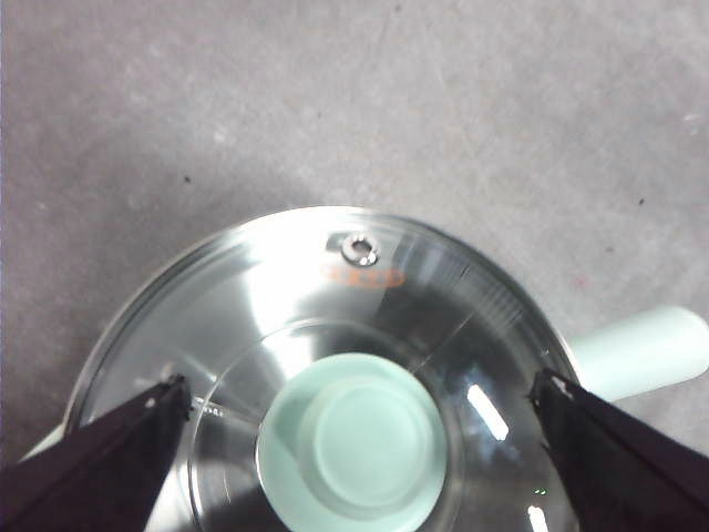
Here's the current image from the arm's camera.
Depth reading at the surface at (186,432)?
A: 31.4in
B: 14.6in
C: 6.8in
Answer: C
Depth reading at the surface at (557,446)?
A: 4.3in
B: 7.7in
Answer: A
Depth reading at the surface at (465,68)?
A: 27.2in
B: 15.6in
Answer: B
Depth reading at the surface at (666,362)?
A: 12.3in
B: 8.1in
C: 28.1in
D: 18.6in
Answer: B
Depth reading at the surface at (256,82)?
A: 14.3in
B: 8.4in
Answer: A
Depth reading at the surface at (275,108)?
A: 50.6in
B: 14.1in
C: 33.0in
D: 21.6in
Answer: B
